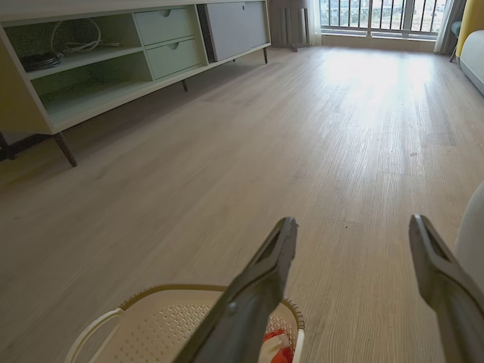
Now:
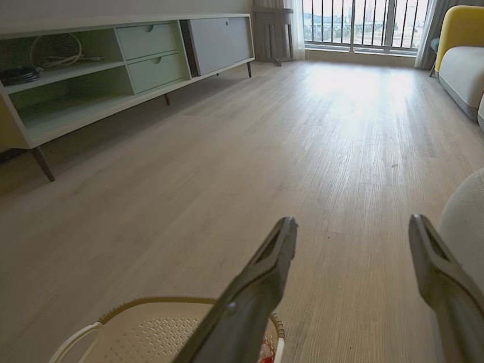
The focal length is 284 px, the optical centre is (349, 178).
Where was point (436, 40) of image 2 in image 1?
[458, 24]
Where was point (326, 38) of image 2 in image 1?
[343, 23]
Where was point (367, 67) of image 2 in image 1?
[385, 53]
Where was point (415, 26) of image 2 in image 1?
[435, 9]
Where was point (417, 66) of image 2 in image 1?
[437, 50]
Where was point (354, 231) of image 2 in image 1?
[372, 221]
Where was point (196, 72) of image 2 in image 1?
[213, 58]
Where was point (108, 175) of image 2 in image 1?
[128, 161]
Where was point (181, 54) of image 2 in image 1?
[198, 39]
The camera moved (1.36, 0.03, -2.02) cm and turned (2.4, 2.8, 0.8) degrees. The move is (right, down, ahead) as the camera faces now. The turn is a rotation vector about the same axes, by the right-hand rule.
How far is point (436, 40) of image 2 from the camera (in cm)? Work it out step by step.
Match in image 1: (458, 24)
Lens distortion: small
Corrected for the turn = (458, 24) rotated by (-2.4, -2.8, -0.8) degrees = (438, 40)
Parallax in x = 438 − 436 = 2 px, too small to triangulate
Estimated depth ≈ 310.0 cm
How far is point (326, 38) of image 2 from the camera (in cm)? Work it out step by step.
Match in image 1: (343, 23)
Lens distortion: small
Corrected for the turn = (343, 23) rotated by (-2.4, -2.8, -0.8) degrees = (327, 38)
Parallax in x = 327 − 326 = 1 px, too small to triangulate
Estimated depth ≈ 359.4 cm
